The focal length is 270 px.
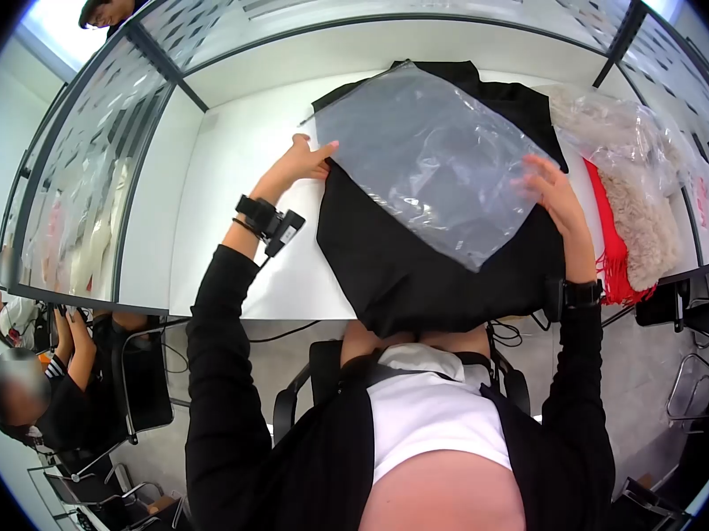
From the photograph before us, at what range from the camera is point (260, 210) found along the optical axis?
1.022ft

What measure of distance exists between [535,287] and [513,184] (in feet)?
0.507

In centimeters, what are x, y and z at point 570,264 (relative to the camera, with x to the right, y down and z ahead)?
(29.6, 0.0, 28.9)

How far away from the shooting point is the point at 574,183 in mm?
346

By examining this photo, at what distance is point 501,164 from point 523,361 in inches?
34.37

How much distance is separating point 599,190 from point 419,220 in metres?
0.356

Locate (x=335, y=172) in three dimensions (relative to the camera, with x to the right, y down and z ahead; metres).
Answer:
(-0.030, -0.144, 0.408)

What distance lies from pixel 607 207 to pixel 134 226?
945 mm

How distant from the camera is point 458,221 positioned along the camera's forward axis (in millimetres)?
347

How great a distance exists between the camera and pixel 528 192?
318mm

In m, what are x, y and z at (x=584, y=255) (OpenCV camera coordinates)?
(0.301, -0.012, 0.263)

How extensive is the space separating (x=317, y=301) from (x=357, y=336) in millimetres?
247

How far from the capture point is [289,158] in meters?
0.343

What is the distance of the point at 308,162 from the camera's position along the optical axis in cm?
35.7

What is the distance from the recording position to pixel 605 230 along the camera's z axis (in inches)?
12.38

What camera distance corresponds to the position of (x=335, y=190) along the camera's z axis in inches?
15.91

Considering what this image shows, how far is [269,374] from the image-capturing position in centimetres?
109.4
